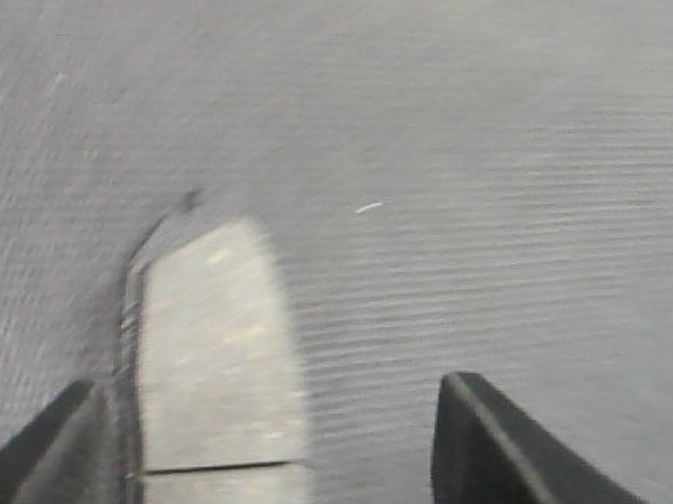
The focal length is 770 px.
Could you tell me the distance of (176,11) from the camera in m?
0.181

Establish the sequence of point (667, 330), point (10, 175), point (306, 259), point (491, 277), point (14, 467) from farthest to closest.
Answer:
point (667, 330) → point (491, 277) → point (306, 259) → point (10, 175) → point (14, 467)

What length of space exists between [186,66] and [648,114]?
144 mm

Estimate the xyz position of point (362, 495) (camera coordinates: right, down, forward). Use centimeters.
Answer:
(0.6, 5.7, 18.2)

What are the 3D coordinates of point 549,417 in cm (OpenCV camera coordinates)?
(5.5, 4.3, 20.7)

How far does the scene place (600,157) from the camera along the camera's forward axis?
9.08 inches

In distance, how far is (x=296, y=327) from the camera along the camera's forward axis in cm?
18.1

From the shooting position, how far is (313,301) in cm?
18.4

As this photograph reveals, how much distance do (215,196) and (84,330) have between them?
4.3 centimetres

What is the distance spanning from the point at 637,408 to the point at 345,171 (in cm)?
10.5

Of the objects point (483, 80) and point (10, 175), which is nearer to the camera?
point (10, 175)

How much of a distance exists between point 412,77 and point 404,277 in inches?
2.16

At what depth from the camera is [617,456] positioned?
8.39 inches

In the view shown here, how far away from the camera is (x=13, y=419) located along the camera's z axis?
0.152 meters

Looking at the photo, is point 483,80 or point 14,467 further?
point 483,80

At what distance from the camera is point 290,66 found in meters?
0.192

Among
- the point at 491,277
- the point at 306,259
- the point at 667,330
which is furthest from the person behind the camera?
the point at 667,330

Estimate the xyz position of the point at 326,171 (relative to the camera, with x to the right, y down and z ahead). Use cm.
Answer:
(-0.2, -2.0, 19.1)

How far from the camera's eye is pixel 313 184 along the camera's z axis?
0.189 meters

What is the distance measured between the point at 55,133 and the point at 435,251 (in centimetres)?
9.8

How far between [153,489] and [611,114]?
170 millimetres

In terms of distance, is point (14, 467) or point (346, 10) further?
point (346, 10)

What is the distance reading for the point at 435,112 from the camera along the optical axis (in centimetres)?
20.9
